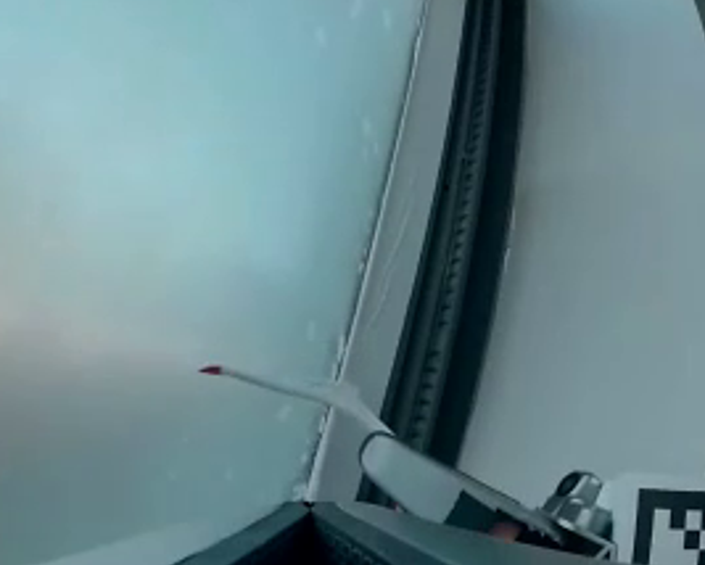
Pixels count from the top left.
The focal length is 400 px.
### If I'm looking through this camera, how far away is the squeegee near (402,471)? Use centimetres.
18.8 centimetres

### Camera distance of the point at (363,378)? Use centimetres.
35.1 centimetres

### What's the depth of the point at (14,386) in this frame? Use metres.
0.111 metres

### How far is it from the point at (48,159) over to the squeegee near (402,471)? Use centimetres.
20.6 centimetres

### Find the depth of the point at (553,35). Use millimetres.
479 millimetres

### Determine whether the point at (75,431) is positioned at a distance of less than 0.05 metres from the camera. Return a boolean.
false

